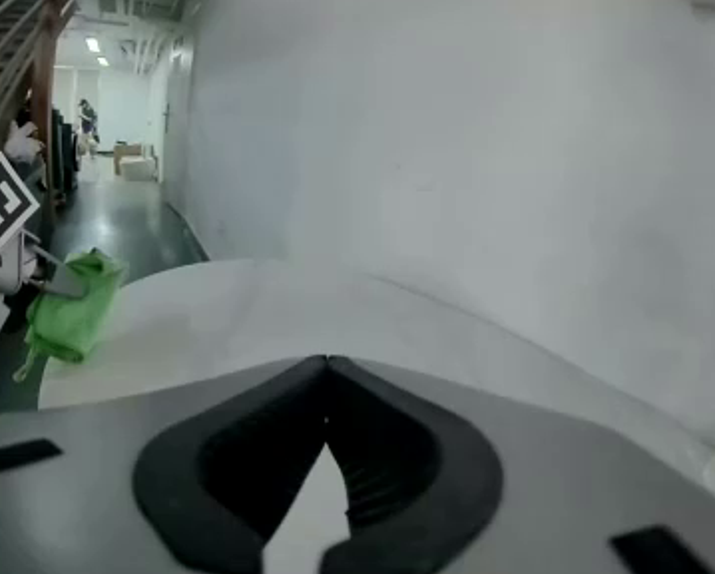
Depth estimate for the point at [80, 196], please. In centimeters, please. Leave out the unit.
249.9
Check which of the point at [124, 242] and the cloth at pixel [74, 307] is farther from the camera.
point at [124, 242]
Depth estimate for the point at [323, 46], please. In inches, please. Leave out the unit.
27.5
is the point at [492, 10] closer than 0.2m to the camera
No
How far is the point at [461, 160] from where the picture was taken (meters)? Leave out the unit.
0.499
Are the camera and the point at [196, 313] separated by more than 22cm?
Yes
